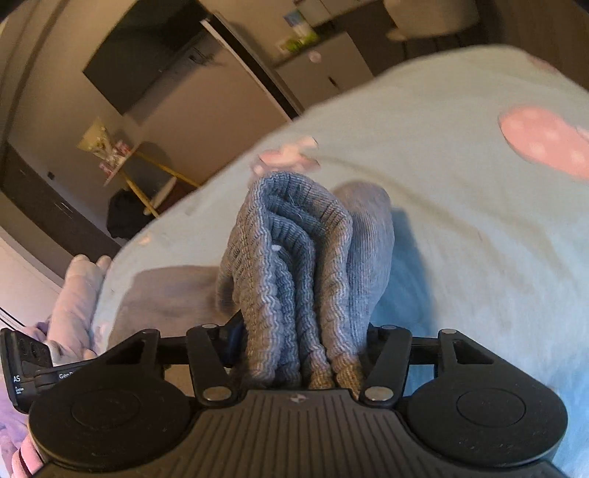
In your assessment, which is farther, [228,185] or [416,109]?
[228,185]

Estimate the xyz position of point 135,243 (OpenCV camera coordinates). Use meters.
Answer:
(-0.473, -0.023, 0.702)

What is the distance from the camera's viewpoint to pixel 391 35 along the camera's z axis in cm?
93.4

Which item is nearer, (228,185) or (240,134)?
(228,185)

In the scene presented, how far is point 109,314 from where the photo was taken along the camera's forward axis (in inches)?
22.14

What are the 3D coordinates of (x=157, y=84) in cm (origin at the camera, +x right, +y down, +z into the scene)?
(-96.7, -114.2, 145.2)

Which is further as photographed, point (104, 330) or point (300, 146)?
point (104, 330)

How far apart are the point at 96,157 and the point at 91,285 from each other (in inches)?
69.91

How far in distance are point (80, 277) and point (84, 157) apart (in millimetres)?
1843

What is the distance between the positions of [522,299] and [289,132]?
447 mm

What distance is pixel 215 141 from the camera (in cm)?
179.5

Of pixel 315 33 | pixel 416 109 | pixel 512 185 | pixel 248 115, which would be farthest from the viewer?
pixel 248 115

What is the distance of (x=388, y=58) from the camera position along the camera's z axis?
1.049m

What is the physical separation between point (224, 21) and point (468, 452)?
163.0cm

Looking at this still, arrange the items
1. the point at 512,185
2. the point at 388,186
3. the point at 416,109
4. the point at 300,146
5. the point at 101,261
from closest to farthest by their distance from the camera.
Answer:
1. the point at 512,185
2. the point at 388,186
3. the point at 416,109
4. the point at 300,146
5. the point at 101,261

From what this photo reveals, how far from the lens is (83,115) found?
1.500m

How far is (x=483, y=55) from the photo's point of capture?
29.6 centimetres

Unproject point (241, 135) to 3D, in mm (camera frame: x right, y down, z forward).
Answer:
(-400, -803, 1774)

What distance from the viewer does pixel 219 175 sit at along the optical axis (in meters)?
0.550

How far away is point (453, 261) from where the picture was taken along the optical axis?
0.181 metres

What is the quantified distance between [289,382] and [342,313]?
0.033 m

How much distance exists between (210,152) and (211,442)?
2071 mm

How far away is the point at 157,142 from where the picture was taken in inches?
70.30
